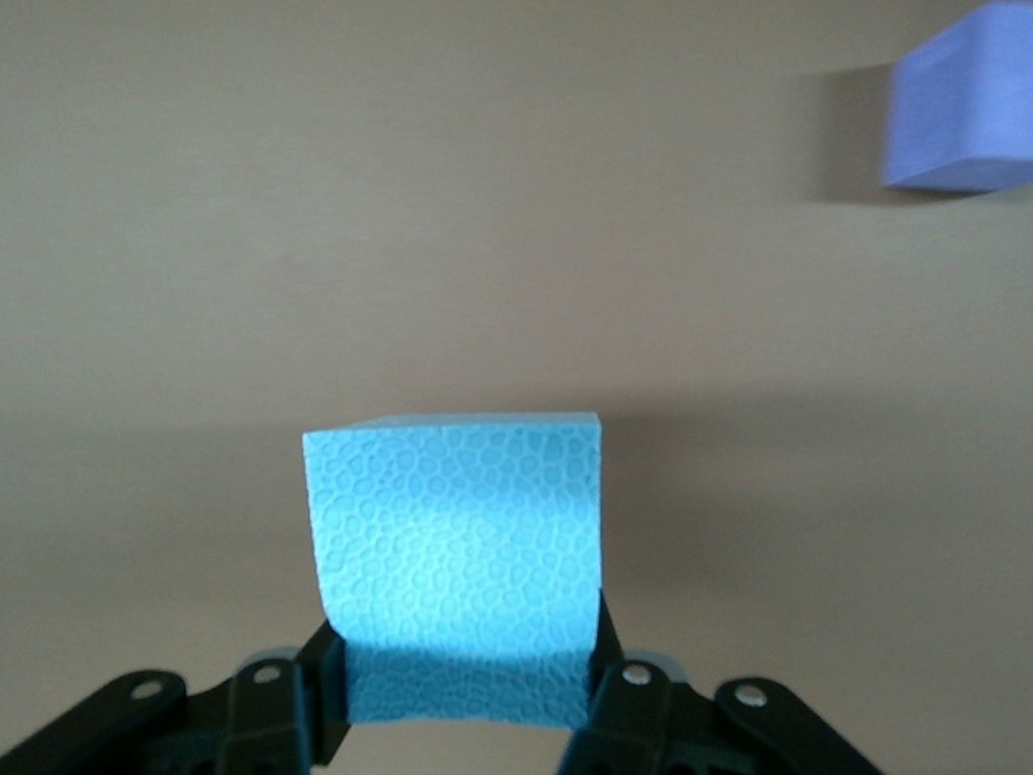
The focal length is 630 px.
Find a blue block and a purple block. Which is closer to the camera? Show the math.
Blue block: at (457, 520), depth ≈ 12.3 cm
Purple block: at (962, 87), depth ≈ 25.8 cm
Compare the depths: 12.3 < 25.8
Answer: blue block
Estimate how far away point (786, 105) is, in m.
0.307
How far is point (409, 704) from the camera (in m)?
0.127
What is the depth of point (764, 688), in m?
0.107
